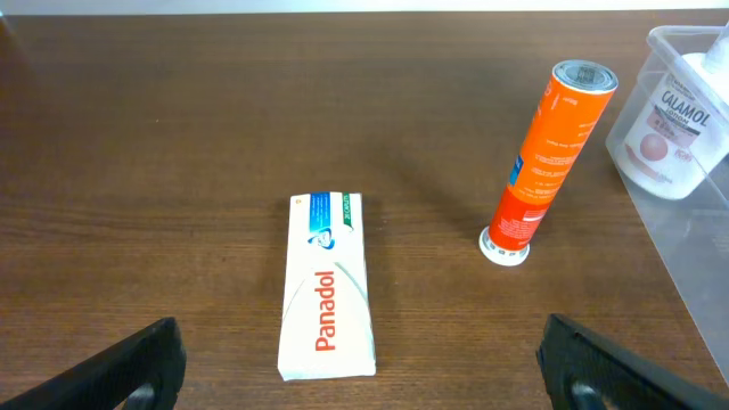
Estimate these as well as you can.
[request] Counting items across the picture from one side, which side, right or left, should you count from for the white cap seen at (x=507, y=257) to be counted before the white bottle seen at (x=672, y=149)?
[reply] left
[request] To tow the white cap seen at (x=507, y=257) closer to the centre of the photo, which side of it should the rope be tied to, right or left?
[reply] left
